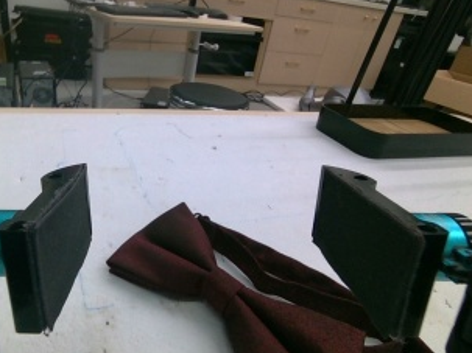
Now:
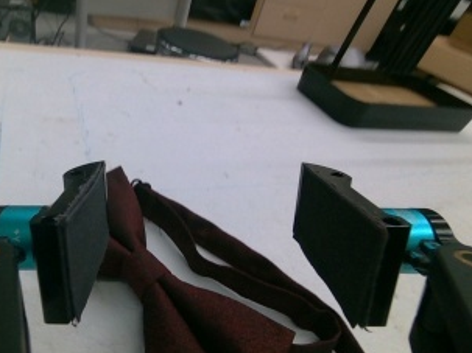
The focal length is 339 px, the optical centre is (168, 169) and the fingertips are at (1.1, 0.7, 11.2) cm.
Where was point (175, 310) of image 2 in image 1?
[256, 317]
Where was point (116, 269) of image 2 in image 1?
[197, 288]
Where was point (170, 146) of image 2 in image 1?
[215, 185]
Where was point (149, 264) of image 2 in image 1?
[226, 280]
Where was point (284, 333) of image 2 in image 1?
[355, 333]
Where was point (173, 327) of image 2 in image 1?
[258, 331]
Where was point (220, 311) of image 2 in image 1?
[296, 316]
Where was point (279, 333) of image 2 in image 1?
[351, 333]
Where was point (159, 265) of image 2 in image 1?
[235, 281]
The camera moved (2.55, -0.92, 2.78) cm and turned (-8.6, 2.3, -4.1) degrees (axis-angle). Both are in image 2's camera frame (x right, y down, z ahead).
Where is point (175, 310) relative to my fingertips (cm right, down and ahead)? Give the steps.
In image 1: (256, 317)
Lens distortion: small
With the camera's turn undone = (256, 317) rotated by (8.6, -2.3, 4.1) degrees = (229, 264)
Shift in x = 229 − 175 = 54 px
Pixels from centre = 229 − 168 = 61 px
Depth = (focal length × move right − pixels from centre × move ahead) ÷ shift = (339 × 2.55 − 61 × 2.78) ÷ 54 = (864.45 − 169.58) ÷ 54 = 694.87 ÷ 54 = 12.9 cm
Right of the camera = (x − centre x) × depth ÷ focal length = (175 − 168) × 12.9 ÷ 339 = 0.3 cm
Down from the camera = (y − centre y) × depth ÷ focal length = (310 − 169) × 12.9 ÷ 339 = 5.4 cm
From the fingertips = (right, down, depth) − fingertips = (0.3, 5.4, 12.9) − (1.1, 0.7, 11.2) = (-0.8, 4.7, 1.7) cm
If I closed now, would that point be between the fingertips? no
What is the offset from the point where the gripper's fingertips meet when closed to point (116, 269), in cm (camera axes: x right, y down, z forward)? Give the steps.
In image 1: (197, 288)
Lens distortion: small
With the camera's turn undone = (197, 288) rotated by (8.6, -2.3, 4.1) degrees = (176, 234)
Shift in x = 176 − 116 = 60 px
Pixels from centre = 176 − 168 = 8 px
Depth = (focal length × move right − pixels from centre × move ahead) ÷ shift = (339 × 2.55 − 8 × 2.78) ÷ 60 = (864.45 − 22.24) ÷ 60 = 842.21 ÷ 60 = 14.0 cm
Right of the camera = (x − centre x) × depth ÷ focal length = (116 − 168) × 14.0 ÷ 339 = -2.1 cm
Down from the camera = (y − centre y) × depth ÷ focal length = (269 − 169) × 14.0 ÷ 339 = 4.1 cm
From the fingertips = (right, down, depth) − fingertips = (-2.1, 4.1, 14.0) − (1.1, 0.7, 11.2) = (-3.2, 3.4, 2.8) cm
If I closed now, would that point be between the fingertips? no
